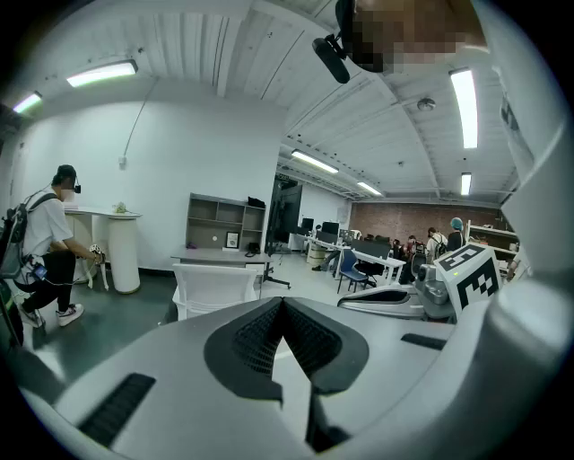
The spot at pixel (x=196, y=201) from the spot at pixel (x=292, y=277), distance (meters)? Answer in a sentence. That's roughly 2.31 m.
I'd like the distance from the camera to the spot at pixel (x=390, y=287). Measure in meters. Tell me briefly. 0.16 m or so.
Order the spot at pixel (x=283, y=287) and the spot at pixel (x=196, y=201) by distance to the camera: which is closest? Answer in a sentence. The spot at pixel (x=196, y=201) sits closer.
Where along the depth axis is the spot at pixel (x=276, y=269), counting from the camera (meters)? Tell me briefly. Estimated at 3.13 m.
